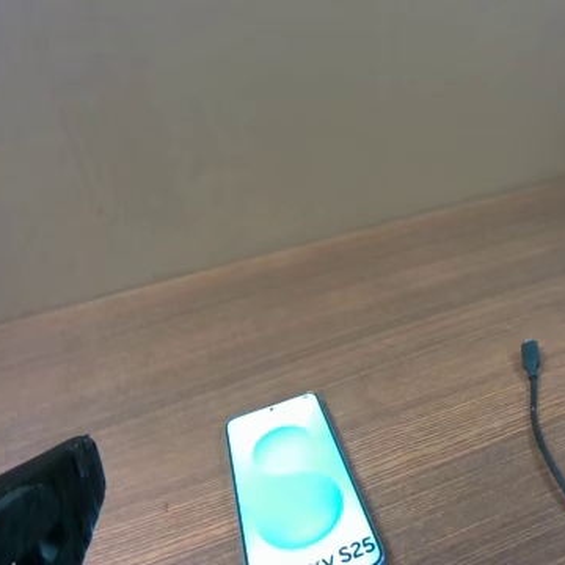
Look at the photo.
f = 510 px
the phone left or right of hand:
left
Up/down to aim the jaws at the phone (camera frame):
down
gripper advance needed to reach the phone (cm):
13
